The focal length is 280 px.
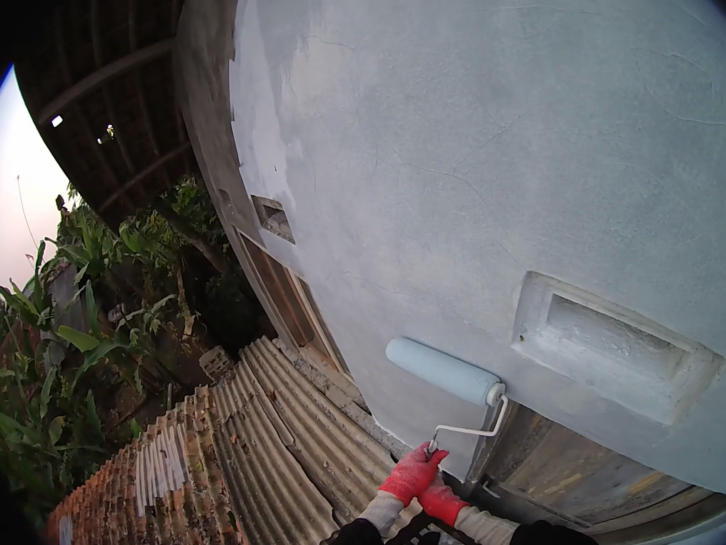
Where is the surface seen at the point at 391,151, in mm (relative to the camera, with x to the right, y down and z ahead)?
(33, -147, 318)

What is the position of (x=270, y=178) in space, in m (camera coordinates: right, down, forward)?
(-0.237, -0.238, 0.659)

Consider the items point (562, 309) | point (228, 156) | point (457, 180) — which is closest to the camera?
point (457, 180)

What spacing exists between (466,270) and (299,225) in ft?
1.454

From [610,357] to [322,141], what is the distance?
518mm

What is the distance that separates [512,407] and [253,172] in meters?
0.889

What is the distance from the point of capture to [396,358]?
524mm

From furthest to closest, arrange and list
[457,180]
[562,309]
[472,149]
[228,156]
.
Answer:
[228,156]
[562,309]
[457,180]
[472,149]

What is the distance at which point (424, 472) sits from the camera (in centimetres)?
40.1

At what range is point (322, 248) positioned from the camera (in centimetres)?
61.9

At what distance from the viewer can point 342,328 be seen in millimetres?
830

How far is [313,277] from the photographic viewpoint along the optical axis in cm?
76.5

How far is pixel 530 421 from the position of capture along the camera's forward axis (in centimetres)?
52.8

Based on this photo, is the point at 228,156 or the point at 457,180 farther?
the point at 228,156

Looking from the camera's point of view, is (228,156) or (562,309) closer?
(562,309)

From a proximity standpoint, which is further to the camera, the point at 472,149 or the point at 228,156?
the point at 228,156

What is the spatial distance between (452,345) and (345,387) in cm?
145.2

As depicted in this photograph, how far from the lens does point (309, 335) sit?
6.673ft

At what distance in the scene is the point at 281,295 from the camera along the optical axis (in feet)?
5.901

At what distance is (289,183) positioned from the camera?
1.915 feet

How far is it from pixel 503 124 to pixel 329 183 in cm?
32.1

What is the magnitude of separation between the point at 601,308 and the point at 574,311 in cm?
8.8

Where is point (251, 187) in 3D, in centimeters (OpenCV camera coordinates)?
(-37.0, -27.8, 83.7)
